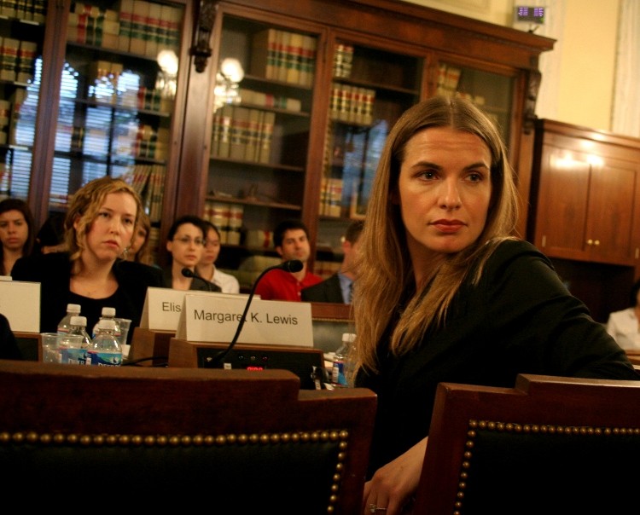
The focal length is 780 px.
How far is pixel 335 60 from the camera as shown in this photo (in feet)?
16.0

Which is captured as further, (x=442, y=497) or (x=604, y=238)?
(x=604, y=238)

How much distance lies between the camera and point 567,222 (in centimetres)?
560

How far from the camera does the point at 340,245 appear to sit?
502cm

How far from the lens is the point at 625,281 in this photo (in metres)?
5.96

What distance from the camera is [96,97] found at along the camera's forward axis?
14.4 ft

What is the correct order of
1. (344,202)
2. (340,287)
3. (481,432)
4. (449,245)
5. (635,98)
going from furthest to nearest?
1. (635,98)
2. (344,202)
3. (340,287)
4. (449,245)
5. (481,432)

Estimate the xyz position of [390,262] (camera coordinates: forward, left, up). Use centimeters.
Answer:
(145, -13, -1)

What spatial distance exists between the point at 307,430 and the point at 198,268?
398 centimetres

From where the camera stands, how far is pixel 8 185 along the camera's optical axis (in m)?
4.20

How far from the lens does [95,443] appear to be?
0.64 meters

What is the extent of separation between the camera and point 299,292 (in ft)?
14.5

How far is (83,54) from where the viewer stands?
4305 millimetres

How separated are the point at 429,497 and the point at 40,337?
1.26 metres

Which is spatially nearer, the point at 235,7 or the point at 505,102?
the point at 235,7

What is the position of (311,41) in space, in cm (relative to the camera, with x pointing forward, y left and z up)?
(478, 5, 132)

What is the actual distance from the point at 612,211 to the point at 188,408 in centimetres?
563

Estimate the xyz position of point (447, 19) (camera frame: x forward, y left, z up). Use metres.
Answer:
(4.98, -0.81, 1.52)

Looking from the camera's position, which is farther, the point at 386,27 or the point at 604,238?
the point at 604,238

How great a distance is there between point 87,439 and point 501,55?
197 inches

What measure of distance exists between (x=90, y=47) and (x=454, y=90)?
2.32 meters

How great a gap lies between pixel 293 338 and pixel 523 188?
3.92 m

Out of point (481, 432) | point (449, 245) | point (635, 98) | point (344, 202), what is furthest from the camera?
point (635, 98)
